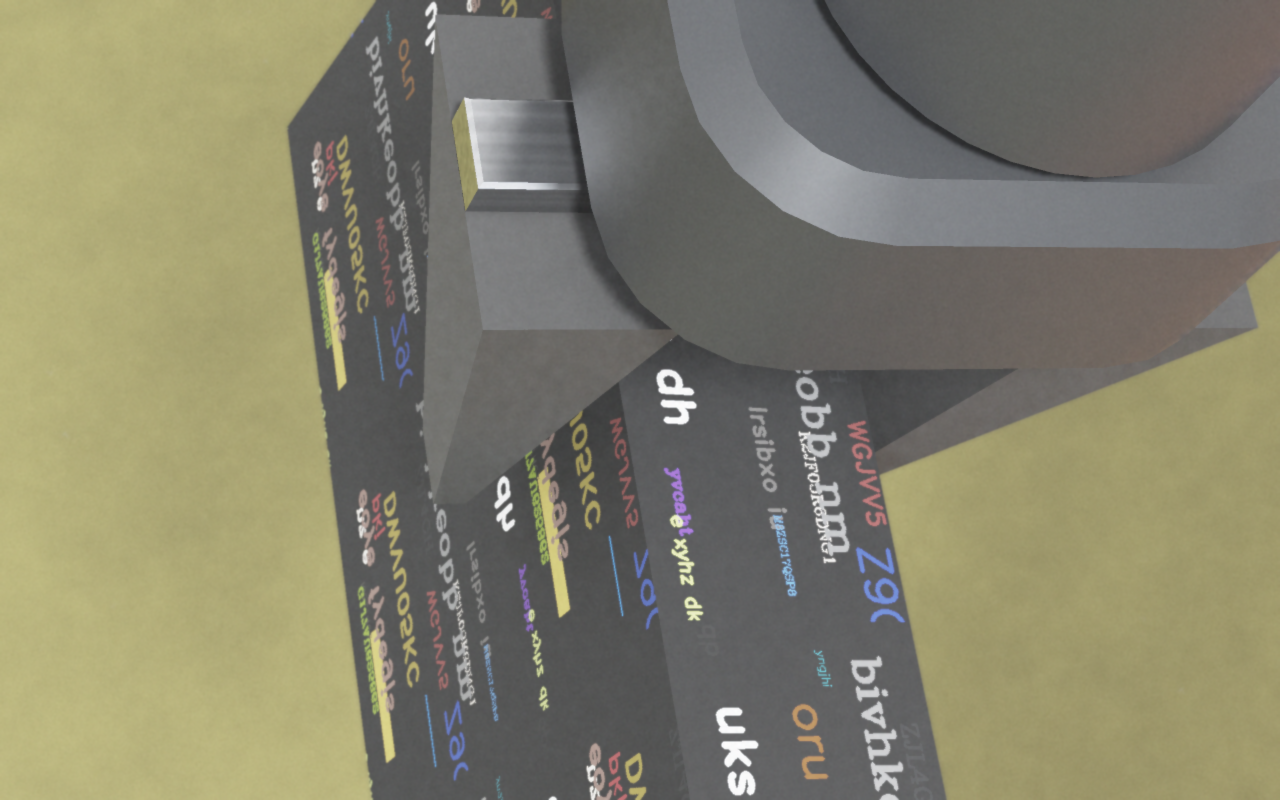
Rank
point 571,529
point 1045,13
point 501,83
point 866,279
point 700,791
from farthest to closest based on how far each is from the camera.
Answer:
point 571,529 > point 700,791 > point 501,83 > point 866,279 > point 1045,13

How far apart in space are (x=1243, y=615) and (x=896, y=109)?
1444 millimetres

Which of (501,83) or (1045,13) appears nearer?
(1045,13)

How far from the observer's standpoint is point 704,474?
35.7 cm

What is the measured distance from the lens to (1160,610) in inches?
65.63

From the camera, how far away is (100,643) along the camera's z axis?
165.5 cm

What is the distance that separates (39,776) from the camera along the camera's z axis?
5.239 feet

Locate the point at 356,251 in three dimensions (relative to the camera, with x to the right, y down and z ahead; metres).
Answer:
(-0.044, -0.023, 0.436)

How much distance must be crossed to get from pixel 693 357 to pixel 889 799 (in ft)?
0.202

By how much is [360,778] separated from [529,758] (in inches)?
48.84

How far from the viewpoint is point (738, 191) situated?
266 millimetres

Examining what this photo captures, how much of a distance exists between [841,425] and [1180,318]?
8.1 centimetres

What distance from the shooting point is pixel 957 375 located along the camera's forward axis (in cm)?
34.8

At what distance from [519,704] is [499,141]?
106 mm

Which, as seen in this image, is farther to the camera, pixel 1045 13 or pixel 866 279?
pixel 866 279

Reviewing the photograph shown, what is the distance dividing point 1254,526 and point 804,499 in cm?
139.0

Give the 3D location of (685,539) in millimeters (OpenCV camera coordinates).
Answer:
(6, 17, 351)

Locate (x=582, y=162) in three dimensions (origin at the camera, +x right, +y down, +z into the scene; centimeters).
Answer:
(-0.6, -2.5, 29.9)

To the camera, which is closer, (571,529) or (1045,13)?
(1045,13)

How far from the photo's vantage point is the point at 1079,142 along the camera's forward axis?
262 mm

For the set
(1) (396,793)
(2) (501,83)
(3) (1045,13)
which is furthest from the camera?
(1) (396,793)

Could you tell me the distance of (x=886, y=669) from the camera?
35.7 centimetres

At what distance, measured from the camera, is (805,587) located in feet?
1.169
